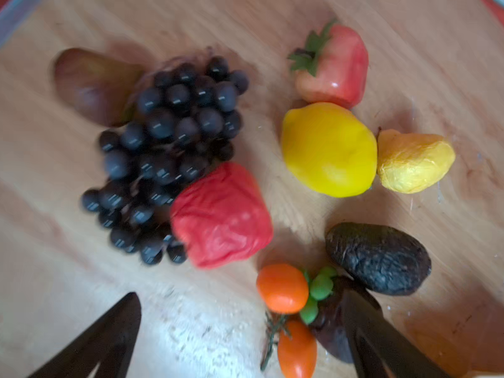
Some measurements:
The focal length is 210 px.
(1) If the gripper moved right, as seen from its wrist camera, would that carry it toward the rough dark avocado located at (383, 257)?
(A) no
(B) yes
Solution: B
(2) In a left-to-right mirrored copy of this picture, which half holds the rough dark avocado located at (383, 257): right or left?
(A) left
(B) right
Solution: A
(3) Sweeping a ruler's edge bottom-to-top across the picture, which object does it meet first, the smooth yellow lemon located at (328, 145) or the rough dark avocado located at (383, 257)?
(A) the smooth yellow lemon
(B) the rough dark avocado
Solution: B
